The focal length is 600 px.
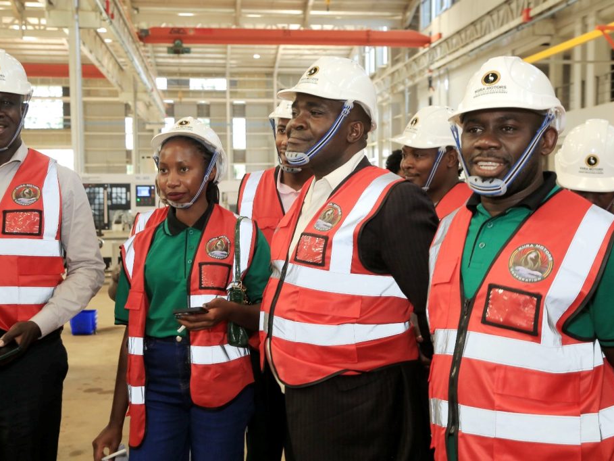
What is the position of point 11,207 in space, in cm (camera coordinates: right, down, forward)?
(-116, -9, 238)

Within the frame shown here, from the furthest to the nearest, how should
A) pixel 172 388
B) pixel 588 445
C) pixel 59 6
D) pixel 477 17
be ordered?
1. pixel 477 17
2. pixel 59 6
3. pixel 172 388
4. pixel 588 445

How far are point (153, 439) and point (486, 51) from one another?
515 inches

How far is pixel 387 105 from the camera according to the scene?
845 inches

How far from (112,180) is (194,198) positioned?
344 inches

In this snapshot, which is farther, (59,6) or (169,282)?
(59,6)

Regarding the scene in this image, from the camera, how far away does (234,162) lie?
26.5m

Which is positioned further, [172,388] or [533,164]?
[172,388]

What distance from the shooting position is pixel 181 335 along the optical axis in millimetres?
2179

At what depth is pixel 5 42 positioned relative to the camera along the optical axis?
20864mm

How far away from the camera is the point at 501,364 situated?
1.47 meters

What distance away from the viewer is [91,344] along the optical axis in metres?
7.25

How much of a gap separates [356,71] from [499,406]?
3.94ft

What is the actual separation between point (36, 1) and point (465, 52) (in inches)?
411

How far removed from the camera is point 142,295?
2.20 m

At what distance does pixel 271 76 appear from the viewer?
1039 inches

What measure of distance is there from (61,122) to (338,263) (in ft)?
86.0

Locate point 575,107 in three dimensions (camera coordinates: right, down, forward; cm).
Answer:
(474, -216, 1053)

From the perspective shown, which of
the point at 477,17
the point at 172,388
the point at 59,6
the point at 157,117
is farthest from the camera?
the point at 157,117

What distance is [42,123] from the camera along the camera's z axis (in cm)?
2528

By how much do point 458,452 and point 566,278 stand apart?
0.53 meters

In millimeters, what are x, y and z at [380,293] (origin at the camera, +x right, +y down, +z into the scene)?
(226, 192, 1848)
